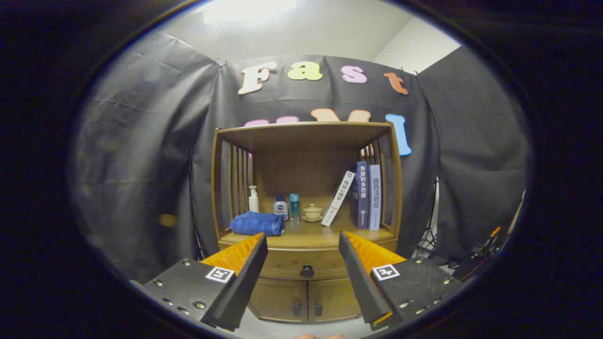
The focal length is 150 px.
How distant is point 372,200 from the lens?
45.9 cm

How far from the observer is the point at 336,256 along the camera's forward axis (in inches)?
14.30

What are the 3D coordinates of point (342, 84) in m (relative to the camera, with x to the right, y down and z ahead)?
(0.258, -0.723, 0.857)

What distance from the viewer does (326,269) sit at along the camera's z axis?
1.195ft

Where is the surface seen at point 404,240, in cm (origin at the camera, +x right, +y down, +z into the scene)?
(67.8, 50.4, 79.1)

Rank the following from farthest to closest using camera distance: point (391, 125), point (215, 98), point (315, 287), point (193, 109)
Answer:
point (215, 98) > point (193, 109) > point (391, 125) > point (315, 287)

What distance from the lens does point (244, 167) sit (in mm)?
649

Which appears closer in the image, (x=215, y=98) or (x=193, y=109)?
(x=193, y=109)

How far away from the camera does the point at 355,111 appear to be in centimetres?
84.2

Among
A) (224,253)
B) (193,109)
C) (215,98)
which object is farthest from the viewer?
(215,98)

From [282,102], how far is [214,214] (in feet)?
2.671

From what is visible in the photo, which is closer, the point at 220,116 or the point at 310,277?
the point at 310,277

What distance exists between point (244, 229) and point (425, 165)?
3.560 ft

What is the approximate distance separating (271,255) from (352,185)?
44.2cm

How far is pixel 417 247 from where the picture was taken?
0.806m

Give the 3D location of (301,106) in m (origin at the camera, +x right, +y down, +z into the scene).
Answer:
(-0.018, -0.486, 0.849)

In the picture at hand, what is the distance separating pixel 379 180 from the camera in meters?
0.461

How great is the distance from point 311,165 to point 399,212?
478 mm

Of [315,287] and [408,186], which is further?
[408,186]

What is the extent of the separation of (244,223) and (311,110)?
77.6cm

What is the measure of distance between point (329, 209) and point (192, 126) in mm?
881

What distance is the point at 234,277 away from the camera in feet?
0.201

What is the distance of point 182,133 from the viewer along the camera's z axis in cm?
60.5
